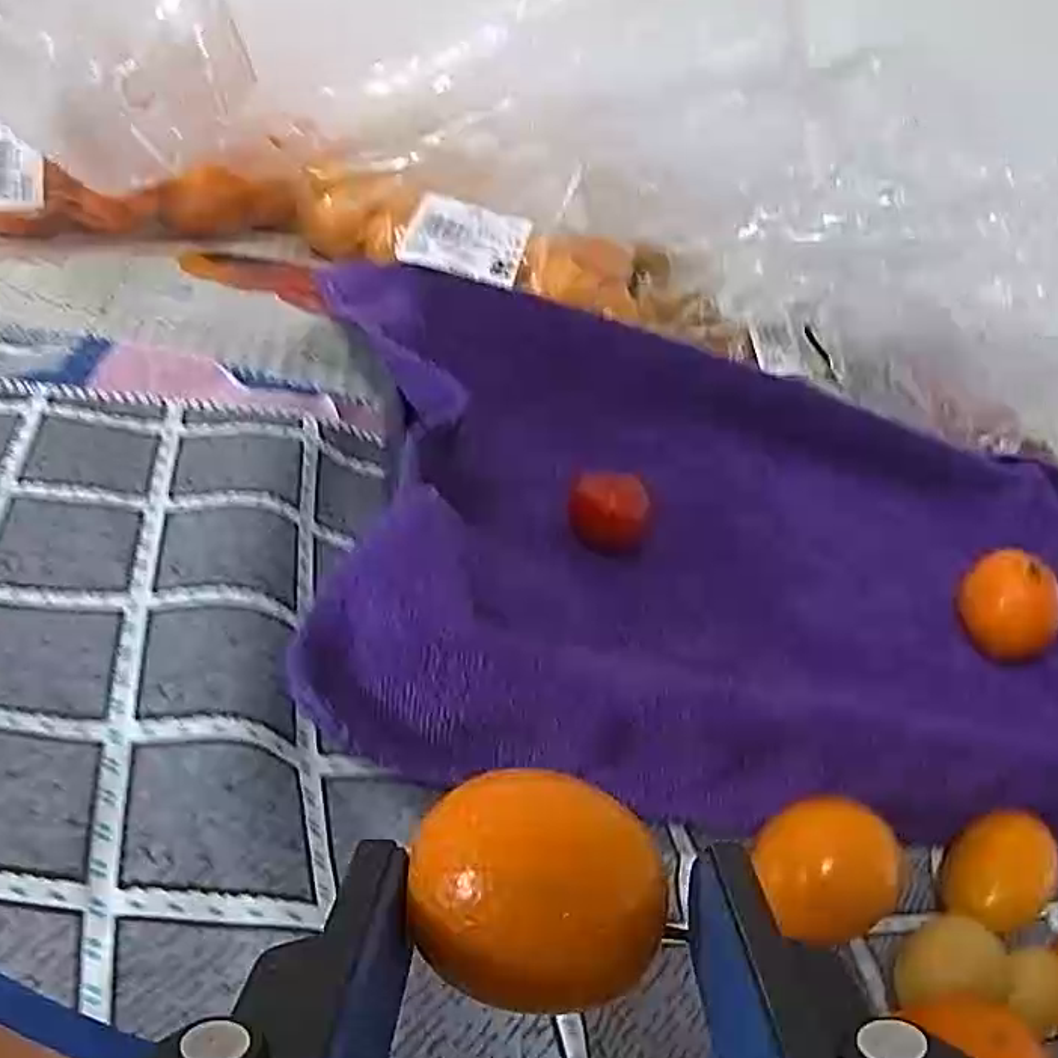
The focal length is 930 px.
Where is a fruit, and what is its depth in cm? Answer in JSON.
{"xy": [535, 888], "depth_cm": 10.4}
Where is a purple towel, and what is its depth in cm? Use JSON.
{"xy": [778, 650], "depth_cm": 27.7}
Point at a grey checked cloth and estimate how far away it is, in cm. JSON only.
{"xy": [133, 609], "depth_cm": 19.4}
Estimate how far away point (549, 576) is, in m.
0.259
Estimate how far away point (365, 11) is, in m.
0.391
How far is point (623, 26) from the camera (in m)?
0.363
